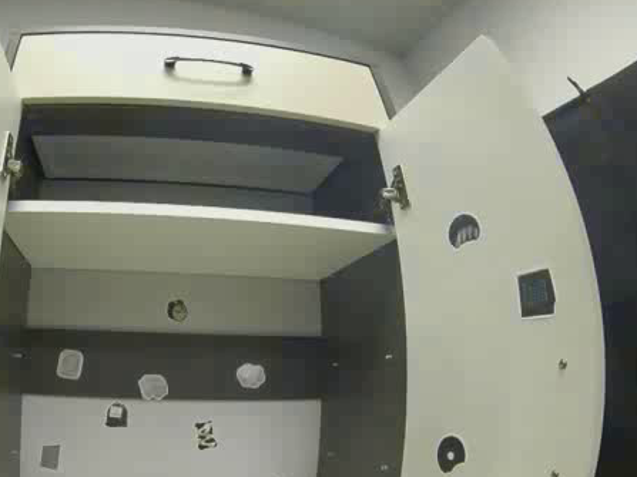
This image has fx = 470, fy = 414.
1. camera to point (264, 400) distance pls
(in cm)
About 76.0 centimeters
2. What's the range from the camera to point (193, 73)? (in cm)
About 62.5 centimeters
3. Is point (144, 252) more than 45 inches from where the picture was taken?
No
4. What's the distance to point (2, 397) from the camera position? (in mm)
About 464 millimeters
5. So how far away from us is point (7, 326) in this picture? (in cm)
About 50.0 centimeters
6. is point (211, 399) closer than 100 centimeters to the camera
Yes
